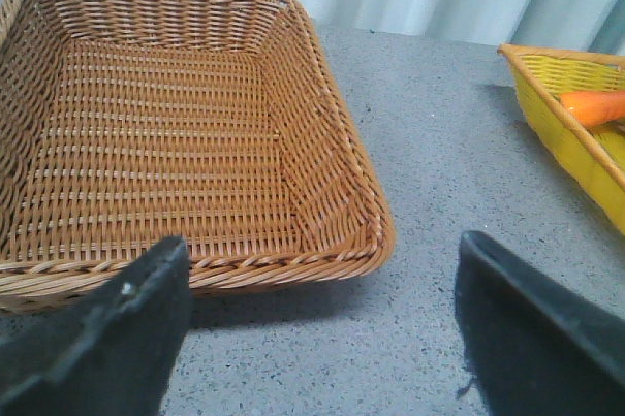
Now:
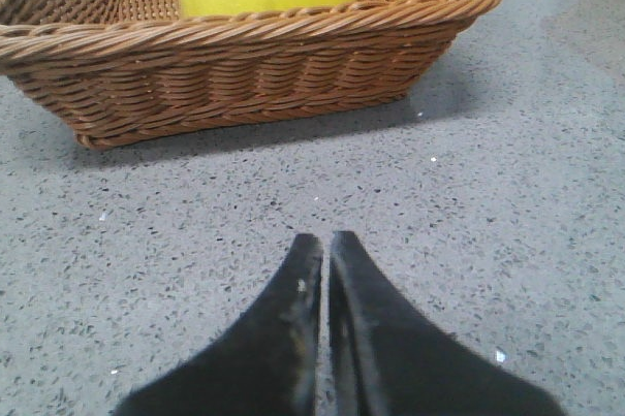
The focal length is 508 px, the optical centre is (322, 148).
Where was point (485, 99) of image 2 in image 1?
[371, 294]
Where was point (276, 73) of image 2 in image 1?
hidden
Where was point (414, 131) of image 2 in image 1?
[303, 331]
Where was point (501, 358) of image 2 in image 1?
out of view
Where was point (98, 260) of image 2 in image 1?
out of view
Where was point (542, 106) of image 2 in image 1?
[414, 313]
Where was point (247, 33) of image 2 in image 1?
hidden
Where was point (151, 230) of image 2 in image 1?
out of view
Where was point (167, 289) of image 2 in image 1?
out of view
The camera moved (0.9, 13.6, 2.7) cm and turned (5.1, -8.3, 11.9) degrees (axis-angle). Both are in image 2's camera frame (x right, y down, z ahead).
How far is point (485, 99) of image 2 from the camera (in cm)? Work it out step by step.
Same point in image 1: (371, 294)
Lens distortion: small
Corrected for the turn = (371, 294) rotated by (-5.1, 8.3, -11.9) degrees = (485, 327)
Shift in y = 327 - 99 = 228 px
Pixels from centre = 327 - 148 = 179 px
Depth = (focal length · move down - pixels from centre · move ahead) / shift = (508 · 13.6 - 179 · 2.7) / 228 = (6908.8 - 483.3) / 228 = 6425.5 / 228 = 28.2 cm
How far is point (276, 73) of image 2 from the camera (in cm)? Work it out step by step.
Same point in image 1: hidden, so can't triangulate
Depth ≈ 23.0 cm
